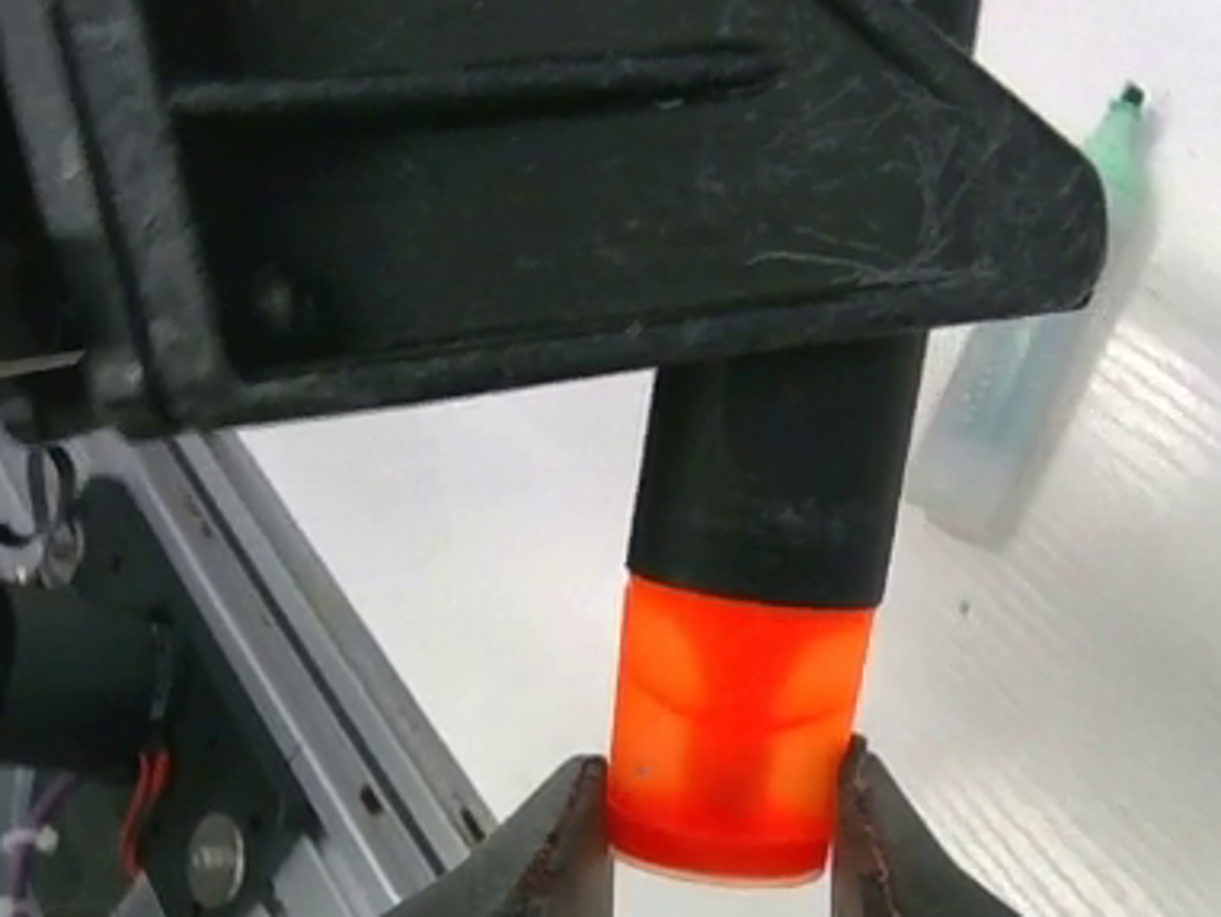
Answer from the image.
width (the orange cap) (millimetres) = 25
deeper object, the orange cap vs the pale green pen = pale green pen
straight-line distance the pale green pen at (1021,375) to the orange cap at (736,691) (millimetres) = 169
